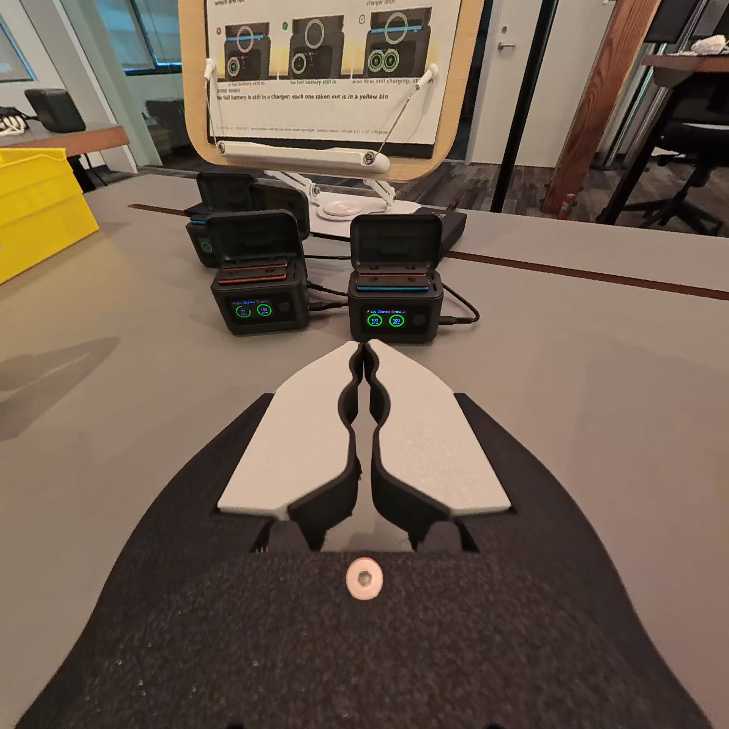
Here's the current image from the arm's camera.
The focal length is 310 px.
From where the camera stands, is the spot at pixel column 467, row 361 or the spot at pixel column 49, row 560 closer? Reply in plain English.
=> The spot at pixel column 49, row 560, I think.
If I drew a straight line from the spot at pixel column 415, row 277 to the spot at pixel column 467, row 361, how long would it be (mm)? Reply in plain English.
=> Around 81 mm, point to point.
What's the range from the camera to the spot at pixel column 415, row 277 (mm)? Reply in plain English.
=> 245 mm from the camera.
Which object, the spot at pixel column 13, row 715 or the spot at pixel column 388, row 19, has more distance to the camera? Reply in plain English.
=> The spot at pixel column 388, row 19 lies farther out.
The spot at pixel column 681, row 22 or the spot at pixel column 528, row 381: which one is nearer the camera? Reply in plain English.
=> The closer one is the spot at pixel column 528, row 381.
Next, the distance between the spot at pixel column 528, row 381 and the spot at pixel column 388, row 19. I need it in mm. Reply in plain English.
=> That's roughly 356 mm.
